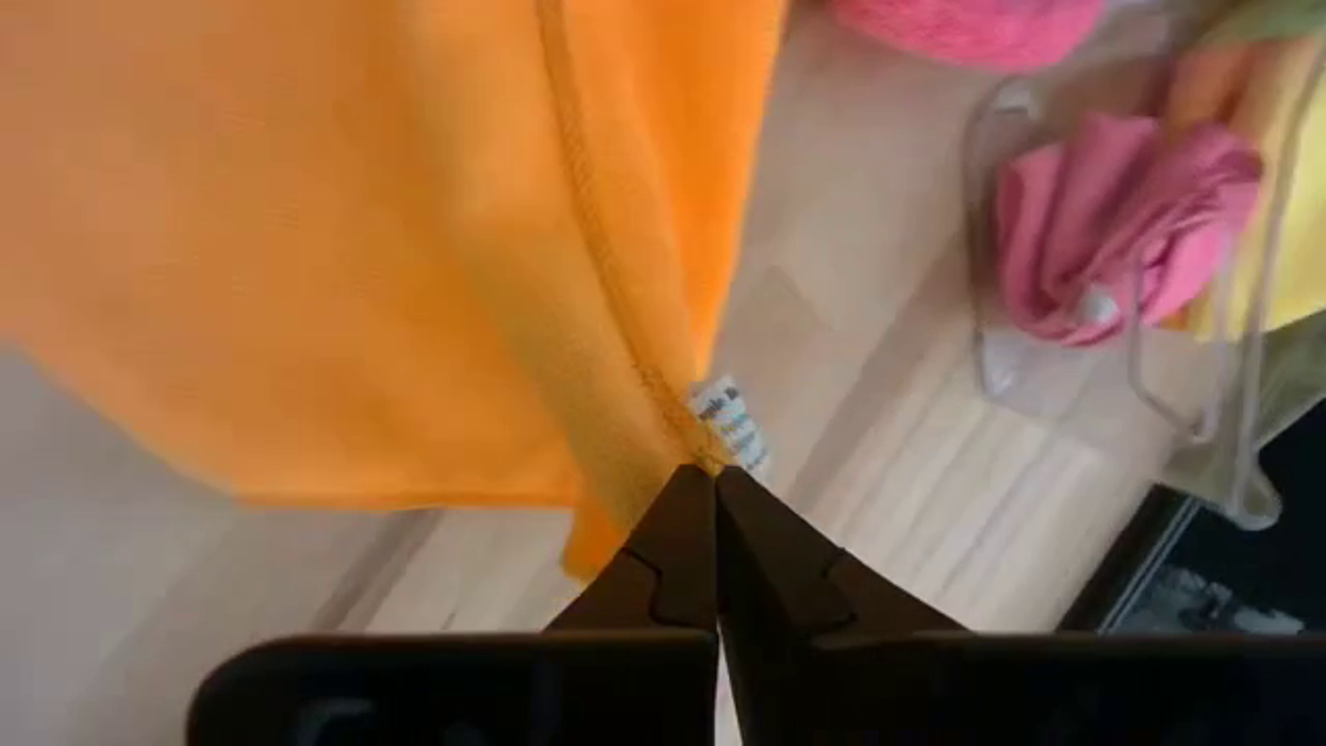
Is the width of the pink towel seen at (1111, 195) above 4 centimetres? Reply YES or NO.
YES.
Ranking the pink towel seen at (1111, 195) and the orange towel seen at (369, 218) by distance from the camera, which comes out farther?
pink towel
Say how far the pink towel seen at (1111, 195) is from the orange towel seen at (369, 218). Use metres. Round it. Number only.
0.26
